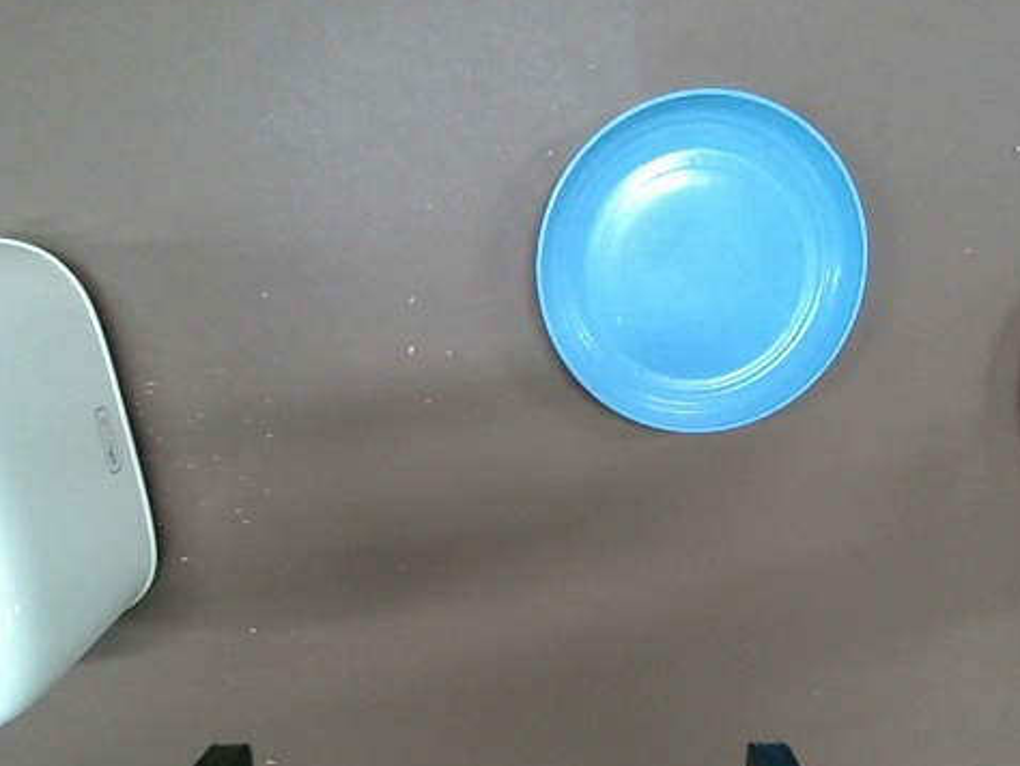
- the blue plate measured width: 0.196 m
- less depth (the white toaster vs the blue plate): the white toaster
